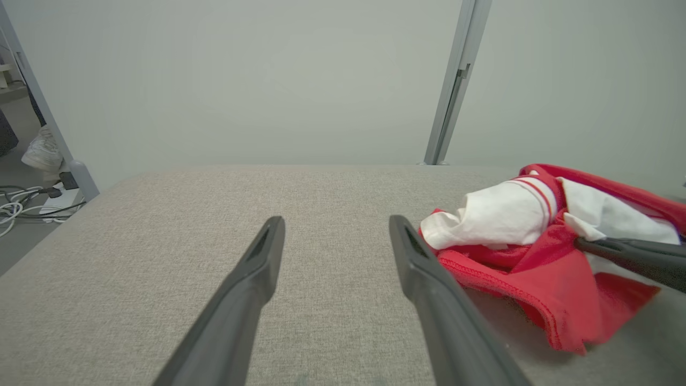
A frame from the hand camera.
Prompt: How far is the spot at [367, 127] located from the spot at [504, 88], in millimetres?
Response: It comes to 370 mm.

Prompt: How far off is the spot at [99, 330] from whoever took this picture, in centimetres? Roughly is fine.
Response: 19 cm or so.

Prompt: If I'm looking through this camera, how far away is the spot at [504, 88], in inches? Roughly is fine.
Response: Its depth is about 26 in.

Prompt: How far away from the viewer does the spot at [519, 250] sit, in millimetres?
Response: It's 209 mm away.

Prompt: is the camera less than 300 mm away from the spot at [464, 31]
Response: No

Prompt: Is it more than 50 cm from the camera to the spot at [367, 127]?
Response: Yes

